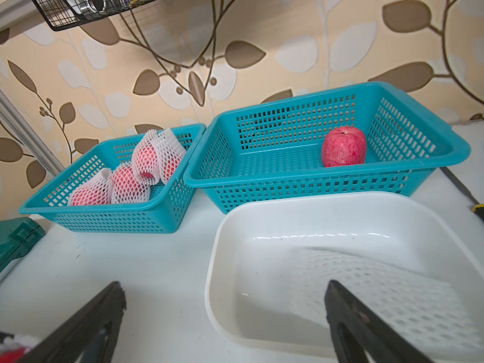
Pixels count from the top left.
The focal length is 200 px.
- Distance of the bare apple from the gripper fingertips?
- 33 cm
